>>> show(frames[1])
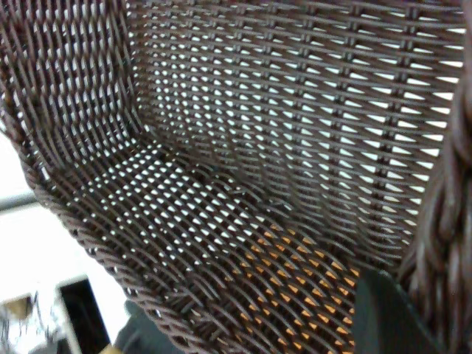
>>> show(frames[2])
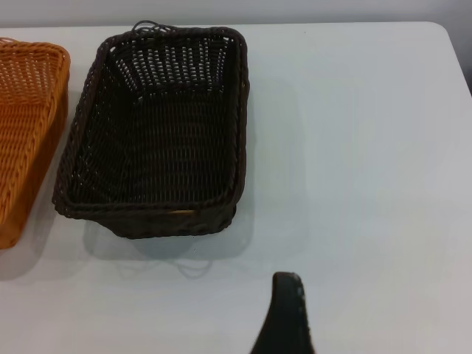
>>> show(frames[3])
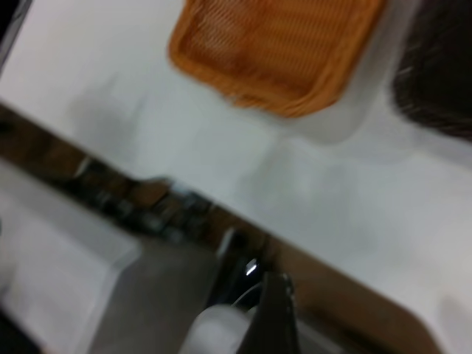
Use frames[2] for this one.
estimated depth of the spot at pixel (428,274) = 48.6 cm.
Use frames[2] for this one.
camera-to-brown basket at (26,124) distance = 63.0 cm.
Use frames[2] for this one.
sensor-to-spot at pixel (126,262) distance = 50.8 cm.
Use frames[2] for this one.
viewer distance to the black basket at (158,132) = 60.3 cm.
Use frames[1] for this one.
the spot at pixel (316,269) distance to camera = 23.2 cm.
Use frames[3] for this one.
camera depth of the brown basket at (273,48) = 52.3 cm.
